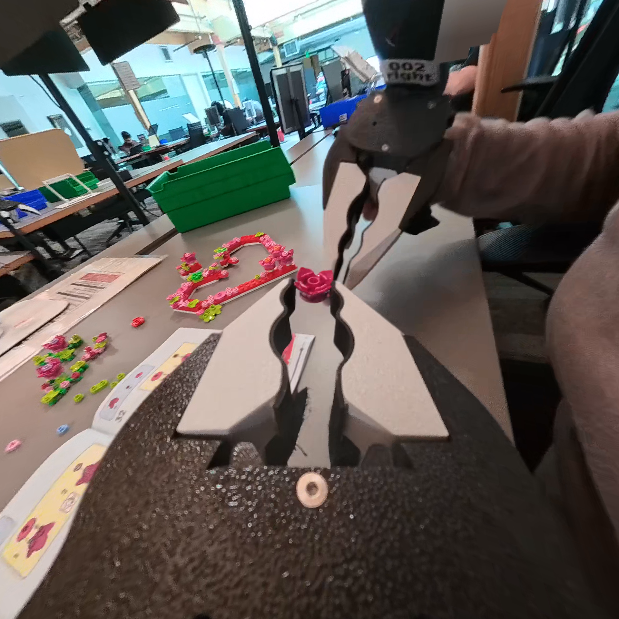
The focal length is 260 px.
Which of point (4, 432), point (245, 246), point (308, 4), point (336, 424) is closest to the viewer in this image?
point (336, 424)

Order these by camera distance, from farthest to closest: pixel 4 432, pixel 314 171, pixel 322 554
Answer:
pixel 314 171
pixel 4 432
pixel 322 554

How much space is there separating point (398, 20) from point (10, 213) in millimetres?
2035

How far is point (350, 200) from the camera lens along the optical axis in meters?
0.201

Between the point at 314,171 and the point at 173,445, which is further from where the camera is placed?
the point at 314,171

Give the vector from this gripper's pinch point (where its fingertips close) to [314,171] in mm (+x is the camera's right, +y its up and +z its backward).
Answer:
(18, 453, -725)

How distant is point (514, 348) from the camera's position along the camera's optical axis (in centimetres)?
101.2

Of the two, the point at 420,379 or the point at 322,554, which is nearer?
the point at 322,554

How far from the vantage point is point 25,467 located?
209 mm

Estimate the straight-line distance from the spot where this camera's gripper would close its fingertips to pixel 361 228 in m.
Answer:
0.278

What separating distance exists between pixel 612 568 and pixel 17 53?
0.850 metres

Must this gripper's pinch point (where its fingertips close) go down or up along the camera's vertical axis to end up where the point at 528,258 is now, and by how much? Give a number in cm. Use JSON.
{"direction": "up", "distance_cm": 3.8}

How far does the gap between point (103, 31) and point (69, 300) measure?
55.8 cm

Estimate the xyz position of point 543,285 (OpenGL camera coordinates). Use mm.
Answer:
(1009, 102, -1122)

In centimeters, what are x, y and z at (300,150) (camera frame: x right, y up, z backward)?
(-4.4, 76.5, -125.1)

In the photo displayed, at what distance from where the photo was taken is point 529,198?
251mm

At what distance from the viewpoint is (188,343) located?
0.908 ft

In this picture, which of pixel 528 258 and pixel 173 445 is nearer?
pixel 173 445

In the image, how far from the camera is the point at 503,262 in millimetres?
284

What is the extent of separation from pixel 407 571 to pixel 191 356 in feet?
0.244

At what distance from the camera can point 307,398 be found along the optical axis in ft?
0.651

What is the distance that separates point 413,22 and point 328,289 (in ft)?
0.470

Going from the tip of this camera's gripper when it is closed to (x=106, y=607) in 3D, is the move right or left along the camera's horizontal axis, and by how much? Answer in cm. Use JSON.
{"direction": "left", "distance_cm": 2.9}

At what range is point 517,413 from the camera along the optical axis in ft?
0.894

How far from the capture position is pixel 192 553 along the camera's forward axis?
0.042m

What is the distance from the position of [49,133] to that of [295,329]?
6.628 feet

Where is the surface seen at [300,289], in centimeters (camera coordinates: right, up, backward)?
(-0.5, 1.1, -13.7)
